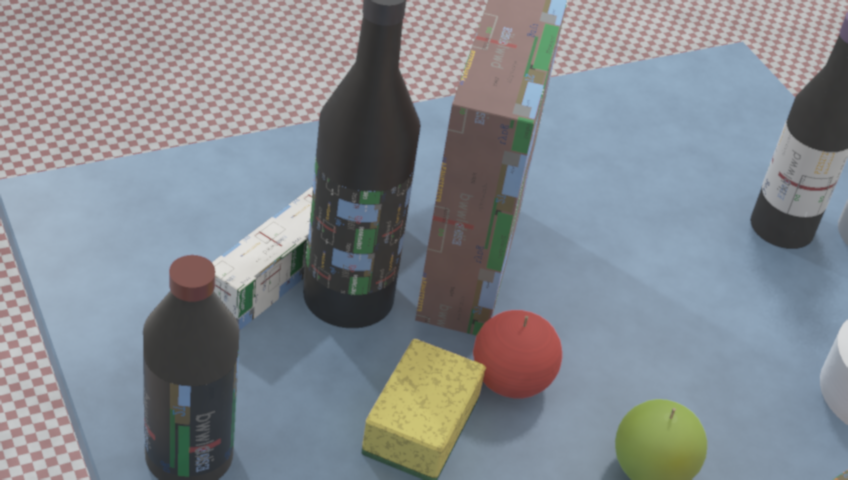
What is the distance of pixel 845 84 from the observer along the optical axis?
47.94 inches

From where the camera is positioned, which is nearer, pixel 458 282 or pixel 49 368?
pixel 458 282

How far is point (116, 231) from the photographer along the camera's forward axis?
1242mm

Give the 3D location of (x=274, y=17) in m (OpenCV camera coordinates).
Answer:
(-0.265, -0.395, 2.611)

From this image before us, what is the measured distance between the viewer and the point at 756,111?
1473 mm

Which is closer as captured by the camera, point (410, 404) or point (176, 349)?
point (176, 349)

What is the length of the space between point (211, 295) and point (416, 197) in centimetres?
38.3

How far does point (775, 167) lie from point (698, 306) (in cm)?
14.5

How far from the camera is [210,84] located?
245.3cm

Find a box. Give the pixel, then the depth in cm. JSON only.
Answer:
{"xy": [487, 161], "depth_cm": 108.0}

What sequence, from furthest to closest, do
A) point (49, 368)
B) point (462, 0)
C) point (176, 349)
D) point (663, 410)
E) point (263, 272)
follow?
point (462, 0) → point (49, 368) → point (263, 272) → point (663, 410) → point (176, 349)

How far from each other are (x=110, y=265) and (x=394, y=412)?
29.0 centimetres

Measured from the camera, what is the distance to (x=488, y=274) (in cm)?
115.5

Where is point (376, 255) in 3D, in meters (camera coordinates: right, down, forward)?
(-0.037, 0.012, 1.141)

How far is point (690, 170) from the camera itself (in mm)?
1393

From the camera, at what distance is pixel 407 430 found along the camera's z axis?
1073 mm

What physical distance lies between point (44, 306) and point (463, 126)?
0.373 meters

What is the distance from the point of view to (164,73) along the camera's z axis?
245.9 cm
